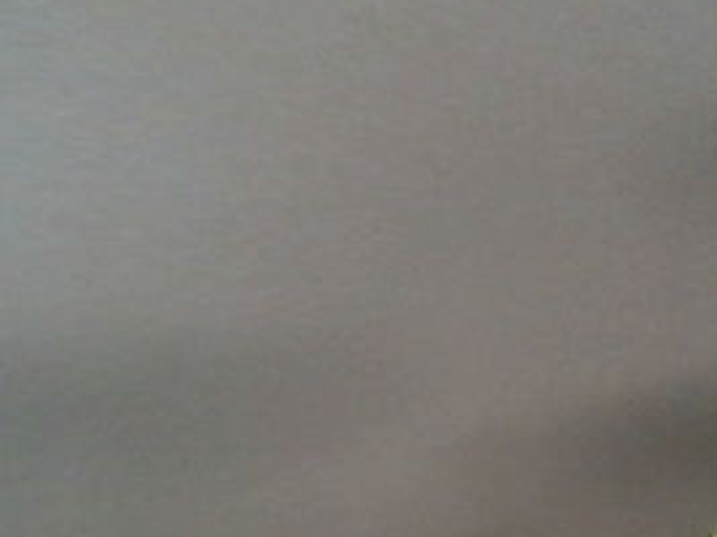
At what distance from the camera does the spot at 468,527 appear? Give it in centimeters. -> 26.9 cm
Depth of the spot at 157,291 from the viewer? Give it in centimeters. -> 26.9 cm
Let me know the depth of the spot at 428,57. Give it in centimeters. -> 25.3 cm
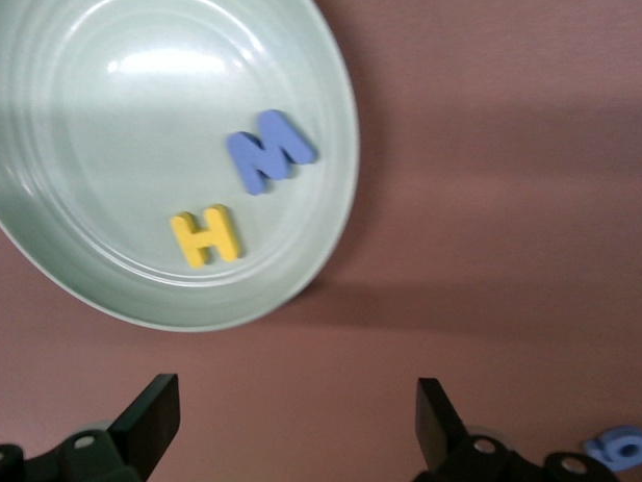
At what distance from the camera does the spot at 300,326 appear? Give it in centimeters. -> 24.6 cm
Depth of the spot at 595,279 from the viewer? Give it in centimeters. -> 20.8 cm
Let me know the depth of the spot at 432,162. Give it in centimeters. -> 19.9 cm
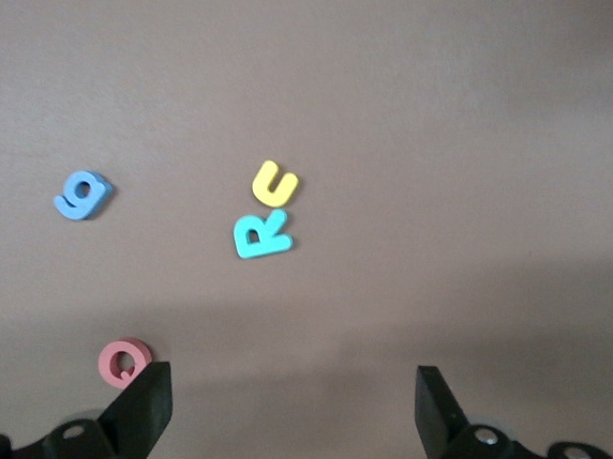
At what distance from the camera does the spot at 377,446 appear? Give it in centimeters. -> 27.0 cm
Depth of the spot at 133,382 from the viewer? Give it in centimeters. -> 13.3 cm
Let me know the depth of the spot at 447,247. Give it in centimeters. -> 25.5 cm
